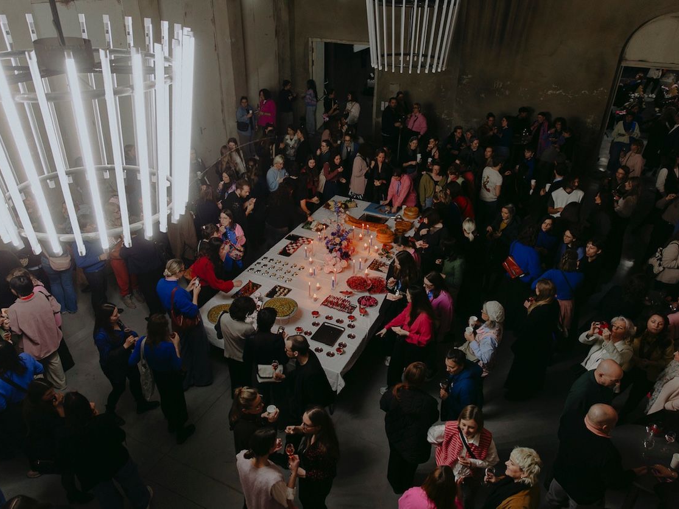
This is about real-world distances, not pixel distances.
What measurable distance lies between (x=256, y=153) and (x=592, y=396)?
9.35 m

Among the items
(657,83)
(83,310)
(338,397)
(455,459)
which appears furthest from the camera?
(657,83)

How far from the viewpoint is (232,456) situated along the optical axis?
5036 mm

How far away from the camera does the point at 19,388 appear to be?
4370mm

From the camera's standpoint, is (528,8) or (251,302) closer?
(251,302)

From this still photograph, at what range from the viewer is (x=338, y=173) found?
8.78 meters

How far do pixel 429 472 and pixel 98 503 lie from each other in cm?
329

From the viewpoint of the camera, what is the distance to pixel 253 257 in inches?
332

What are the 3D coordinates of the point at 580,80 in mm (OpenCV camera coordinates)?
(5174, -3731, 10325)

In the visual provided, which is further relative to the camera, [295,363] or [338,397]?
[338,397]

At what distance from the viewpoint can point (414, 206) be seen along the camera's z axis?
27.4ft

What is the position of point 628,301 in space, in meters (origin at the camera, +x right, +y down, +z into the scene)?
(3.18, 0.51, 5.30)

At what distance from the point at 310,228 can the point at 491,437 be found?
4557mm

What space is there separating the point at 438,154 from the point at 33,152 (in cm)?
698

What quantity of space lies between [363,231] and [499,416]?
331 cm

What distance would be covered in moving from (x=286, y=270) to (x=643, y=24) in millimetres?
8729

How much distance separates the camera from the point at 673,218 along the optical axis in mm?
7363

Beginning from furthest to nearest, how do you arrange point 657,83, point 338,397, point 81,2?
point 657,83
point 81,2
point 338,397

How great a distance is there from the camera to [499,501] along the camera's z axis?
11.4ft

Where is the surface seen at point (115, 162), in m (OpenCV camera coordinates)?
(-0.74, -0.31, 1.58)

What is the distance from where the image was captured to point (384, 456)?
5.08m

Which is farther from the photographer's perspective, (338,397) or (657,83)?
(657,83)

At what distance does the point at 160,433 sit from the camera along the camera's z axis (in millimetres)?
5297
